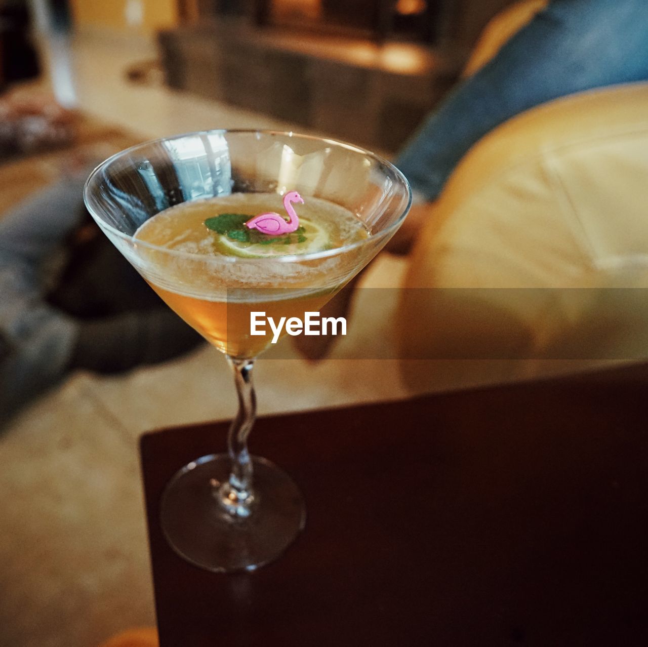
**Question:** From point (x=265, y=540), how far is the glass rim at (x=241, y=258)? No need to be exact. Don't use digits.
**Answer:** Thirteen centimetres.

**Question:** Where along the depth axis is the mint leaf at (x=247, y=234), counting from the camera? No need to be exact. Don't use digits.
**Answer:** Thirty-four centimetres.

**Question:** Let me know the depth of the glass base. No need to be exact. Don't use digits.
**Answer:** Thirty-nine centimetres.

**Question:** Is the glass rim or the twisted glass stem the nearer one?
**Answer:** The glass rim.

